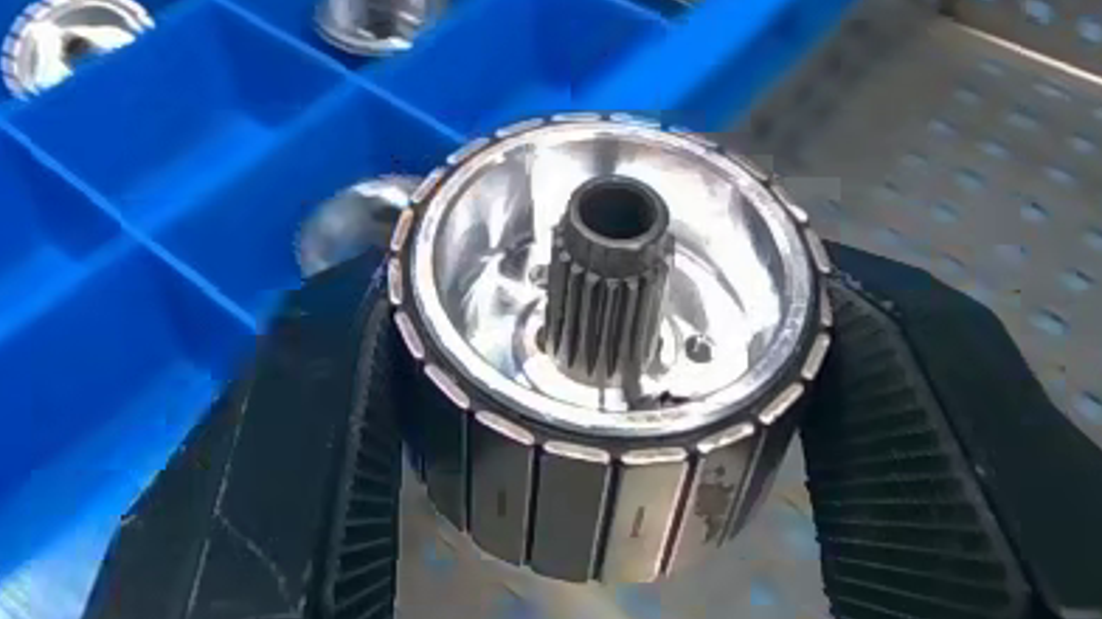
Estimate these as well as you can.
Prompt: how wide would u say the metal roller at (608, 308) is
Response: Around 3.1 cm.

Prompt: Camera-to-metal roller at (608, 308) range?
Response: Around 8.1 cm.

